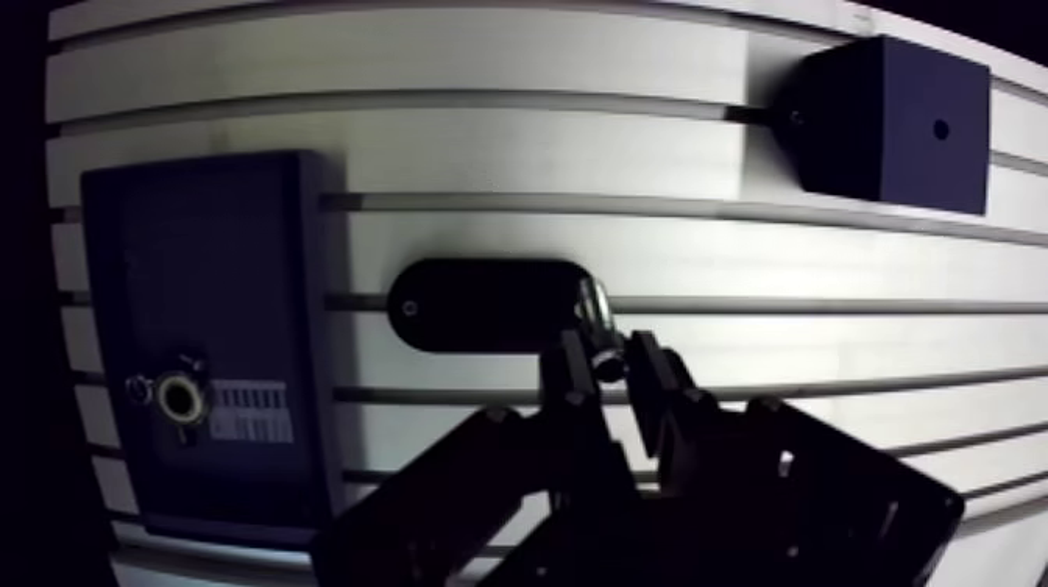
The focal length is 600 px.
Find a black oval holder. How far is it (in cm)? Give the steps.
Position in the image: (474, 302)
Edge pixels: (488, 259), (488, 353)
Size in the image = 353 - 259 = 94 px
True size ≈ 4.4 cm
Depth = focal length · true size / size in the image = 600 · 4.4 / 94 = 28.1 cm
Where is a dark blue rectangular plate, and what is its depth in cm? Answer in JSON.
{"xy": [211, 336], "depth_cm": 28.9}
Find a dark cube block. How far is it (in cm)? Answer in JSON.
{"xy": [889, 122], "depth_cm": 20.8}
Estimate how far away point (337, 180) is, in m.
0.28
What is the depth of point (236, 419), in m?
0.30
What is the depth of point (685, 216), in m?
0.29
